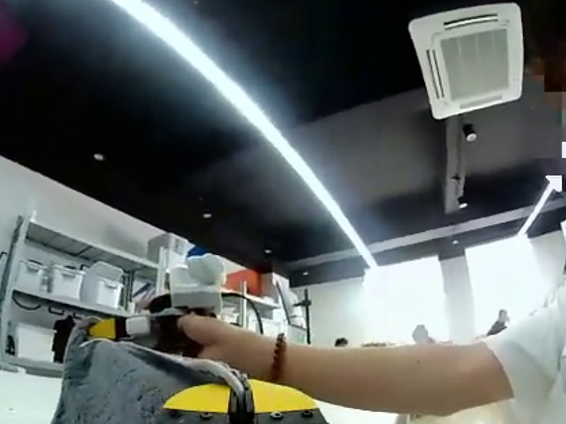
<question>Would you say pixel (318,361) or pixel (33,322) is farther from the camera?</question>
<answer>pixel (33,322)</answer>
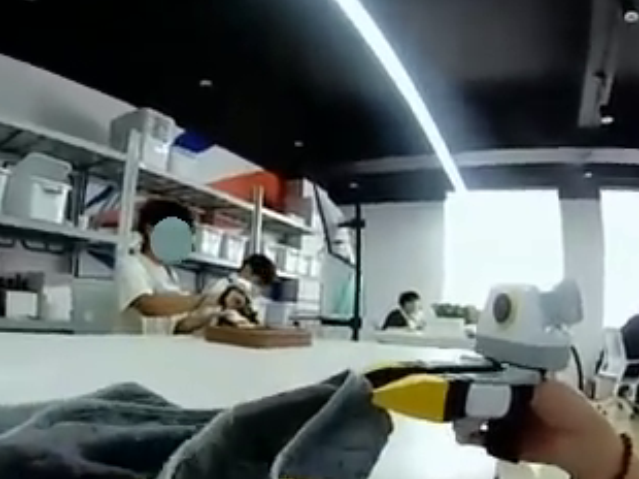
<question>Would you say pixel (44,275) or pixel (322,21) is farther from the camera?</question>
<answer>pixel (322,21)</answer>
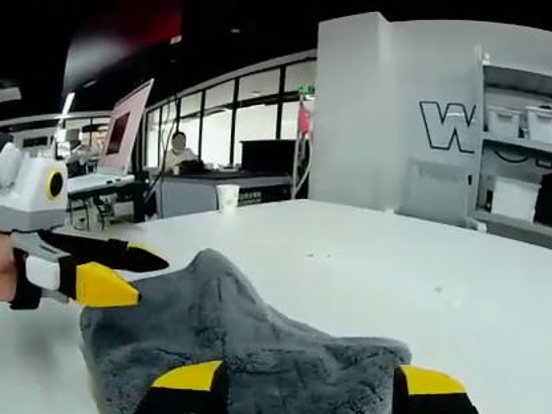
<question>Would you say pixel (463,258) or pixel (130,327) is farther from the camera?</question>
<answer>pixel (463,258)</answer>
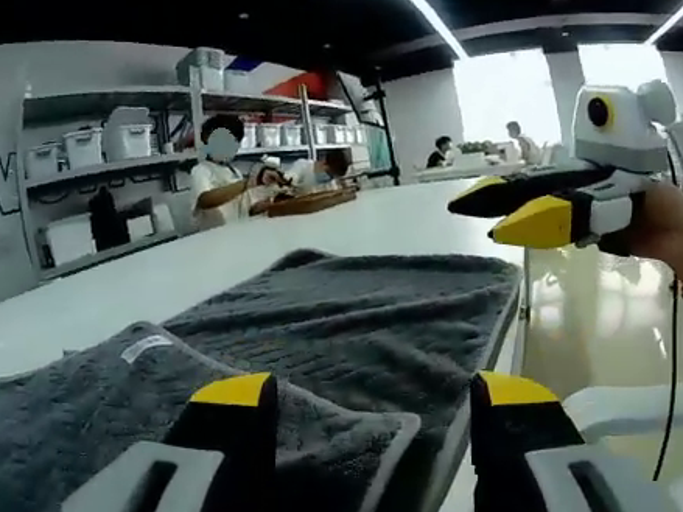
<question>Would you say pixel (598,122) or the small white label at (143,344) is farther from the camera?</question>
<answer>small white label at (143,344)</answer>
